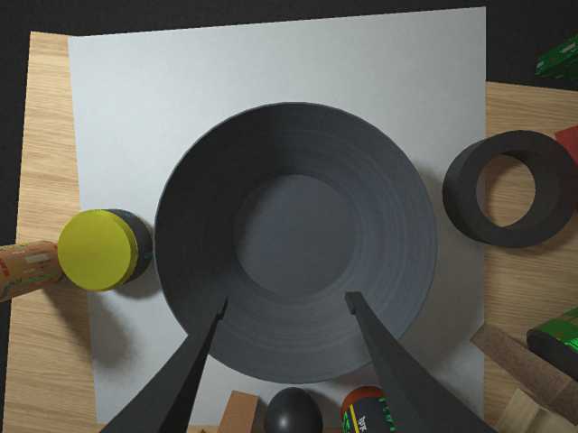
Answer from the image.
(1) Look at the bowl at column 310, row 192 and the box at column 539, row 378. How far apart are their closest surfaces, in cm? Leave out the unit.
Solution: 10.7
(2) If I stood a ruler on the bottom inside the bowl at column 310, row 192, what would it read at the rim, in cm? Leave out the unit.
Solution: 6.6
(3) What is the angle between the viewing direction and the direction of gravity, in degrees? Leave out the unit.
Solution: 4
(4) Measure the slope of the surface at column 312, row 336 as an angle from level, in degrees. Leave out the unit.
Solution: 54
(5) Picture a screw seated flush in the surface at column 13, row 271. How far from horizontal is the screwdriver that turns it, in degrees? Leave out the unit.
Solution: 0
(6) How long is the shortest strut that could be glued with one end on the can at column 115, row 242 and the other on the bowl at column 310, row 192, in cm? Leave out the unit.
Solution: 6.0
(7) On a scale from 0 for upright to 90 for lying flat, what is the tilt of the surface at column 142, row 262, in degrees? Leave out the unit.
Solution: 0
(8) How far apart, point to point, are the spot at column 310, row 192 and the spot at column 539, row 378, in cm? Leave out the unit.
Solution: 24.2
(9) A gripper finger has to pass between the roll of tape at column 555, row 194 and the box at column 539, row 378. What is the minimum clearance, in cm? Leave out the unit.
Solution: 8.5
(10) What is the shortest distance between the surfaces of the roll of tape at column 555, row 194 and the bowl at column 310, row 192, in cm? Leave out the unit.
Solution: 6.8
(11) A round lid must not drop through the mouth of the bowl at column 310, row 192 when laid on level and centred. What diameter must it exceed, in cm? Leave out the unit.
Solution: 22.5
